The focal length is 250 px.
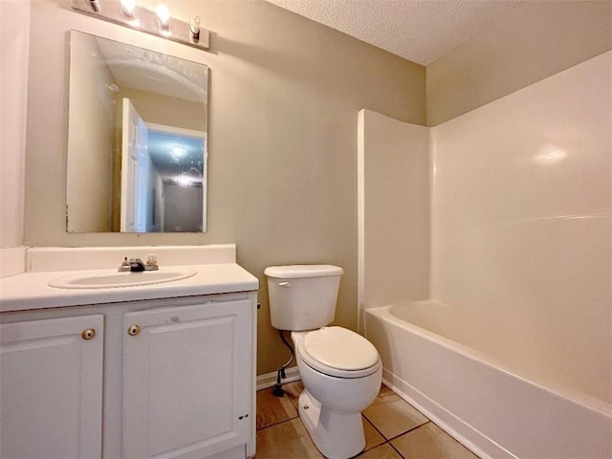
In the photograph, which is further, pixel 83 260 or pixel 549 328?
pixel 549 328

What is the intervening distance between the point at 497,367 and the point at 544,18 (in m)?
1.94

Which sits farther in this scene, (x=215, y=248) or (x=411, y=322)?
(x=411, y=322)

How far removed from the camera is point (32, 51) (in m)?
1.08

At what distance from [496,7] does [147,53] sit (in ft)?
6.85

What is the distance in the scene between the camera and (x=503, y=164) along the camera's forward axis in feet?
5.31

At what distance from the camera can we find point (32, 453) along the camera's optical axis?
72 centimetres

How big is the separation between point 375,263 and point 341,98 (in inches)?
47.5

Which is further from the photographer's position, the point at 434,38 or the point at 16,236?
the point at 434,38

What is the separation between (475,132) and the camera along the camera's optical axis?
1779 millimetres

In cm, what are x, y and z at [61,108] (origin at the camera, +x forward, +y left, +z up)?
(113, 110, 54)

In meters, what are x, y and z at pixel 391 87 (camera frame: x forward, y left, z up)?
(2.00, -0.68, 1.13)

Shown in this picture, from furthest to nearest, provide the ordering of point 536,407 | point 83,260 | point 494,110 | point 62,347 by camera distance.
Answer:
point 494,110, point 83,260, point 536,407, point 62,347

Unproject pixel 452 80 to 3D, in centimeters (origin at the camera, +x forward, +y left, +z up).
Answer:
(196, -115, 116)

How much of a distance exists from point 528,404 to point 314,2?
2.29 m

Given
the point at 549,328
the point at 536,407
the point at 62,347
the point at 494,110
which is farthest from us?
the point at 494,110

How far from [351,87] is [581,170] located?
4.64 feet

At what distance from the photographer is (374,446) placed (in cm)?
113

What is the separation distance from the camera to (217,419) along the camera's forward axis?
3.04 ft

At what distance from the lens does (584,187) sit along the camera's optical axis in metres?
1.28

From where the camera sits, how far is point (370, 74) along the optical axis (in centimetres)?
191

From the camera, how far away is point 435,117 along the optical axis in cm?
211

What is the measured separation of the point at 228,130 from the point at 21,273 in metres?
1.11
